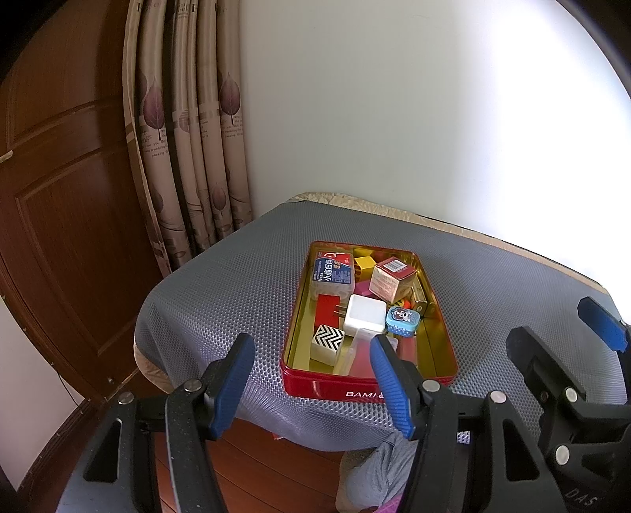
> At which pixel can you see the black-and-white zigzag block, and how far away, in centimeters?
x=327, y=343, 25.2 cm
> Find a blue-labelled case and give the pixel.
x=332, y=272
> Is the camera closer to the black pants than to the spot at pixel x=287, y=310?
I can't tell, because I don't see any black pants.
> How far is the small blue tin from where the picture was taken?
27.0 cm
